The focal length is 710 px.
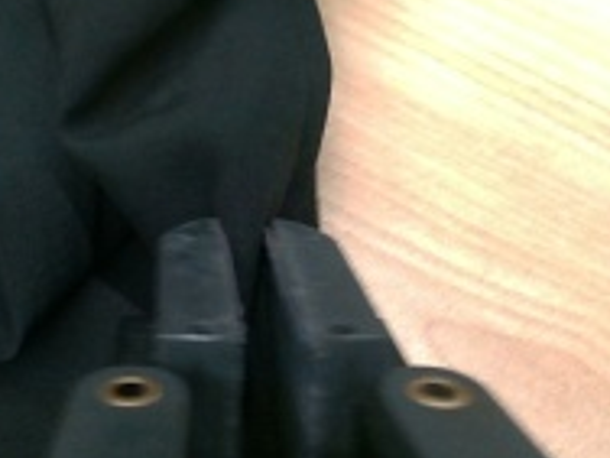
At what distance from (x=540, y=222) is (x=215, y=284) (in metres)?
0.09

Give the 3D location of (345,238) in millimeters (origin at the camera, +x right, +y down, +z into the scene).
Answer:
(8, 2, 150)

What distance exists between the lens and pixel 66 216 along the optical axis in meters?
0.13

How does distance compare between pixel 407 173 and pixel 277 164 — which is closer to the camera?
pixel 277 164

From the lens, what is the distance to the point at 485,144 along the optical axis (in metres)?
0.16

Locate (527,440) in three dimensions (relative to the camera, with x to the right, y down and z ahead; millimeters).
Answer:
(19, 19, 66)

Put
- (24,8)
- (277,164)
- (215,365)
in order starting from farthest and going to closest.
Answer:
(24,8)
(277,164)
(215,365)

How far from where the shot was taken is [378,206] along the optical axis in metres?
0.15

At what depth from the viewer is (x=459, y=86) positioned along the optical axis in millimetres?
170

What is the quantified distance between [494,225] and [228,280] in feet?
0.27

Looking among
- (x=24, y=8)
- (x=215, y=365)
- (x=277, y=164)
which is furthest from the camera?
(x=24, y=8)

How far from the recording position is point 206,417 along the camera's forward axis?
3.14 inches

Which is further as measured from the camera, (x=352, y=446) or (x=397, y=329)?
(x=397, y=329)

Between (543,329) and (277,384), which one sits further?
(543,329)

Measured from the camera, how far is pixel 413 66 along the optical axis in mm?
171

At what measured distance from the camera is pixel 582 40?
7.07 inches

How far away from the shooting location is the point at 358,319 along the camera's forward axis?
8.2 centimetres

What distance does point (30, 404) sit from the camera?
0.389 ft

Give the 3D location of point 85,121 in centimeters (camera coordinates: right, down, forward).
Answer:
(-4.2, -2.1, 13.2)

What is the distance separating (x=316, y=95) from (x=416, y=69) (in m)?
0.04

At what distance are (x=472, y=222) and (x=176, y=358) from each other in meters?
0.09

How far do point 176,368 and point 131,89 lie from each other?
0.08 metres

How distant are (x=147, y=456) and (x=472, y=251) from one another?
0.10 meters
